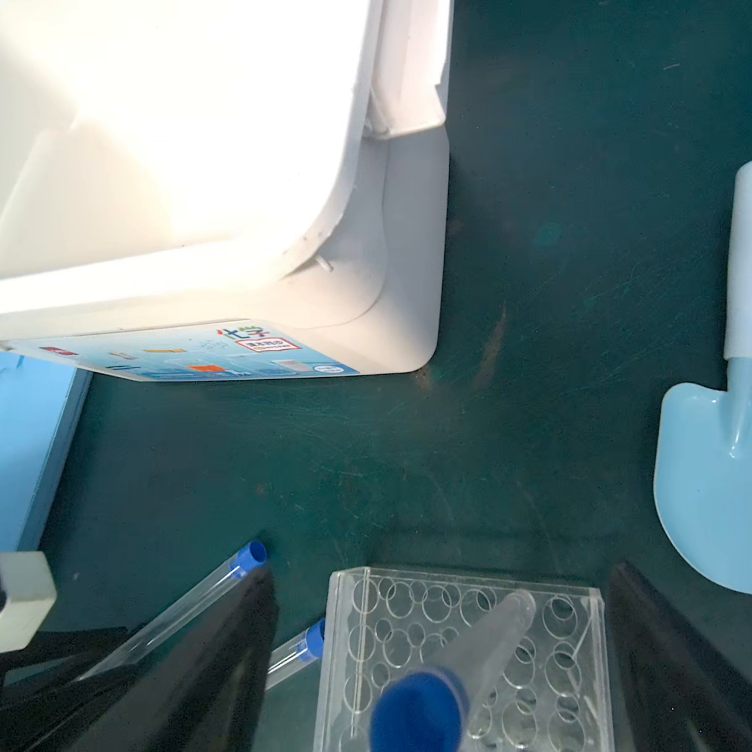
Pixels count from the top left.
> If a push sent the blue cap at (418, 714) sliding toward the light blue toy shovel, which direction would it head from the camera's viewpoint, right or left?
right
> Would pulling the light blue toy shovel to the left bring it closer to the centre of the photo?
yes
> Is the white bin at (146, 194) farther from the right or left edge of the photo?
right
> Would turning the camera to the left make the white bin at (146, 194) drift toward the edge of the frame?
no
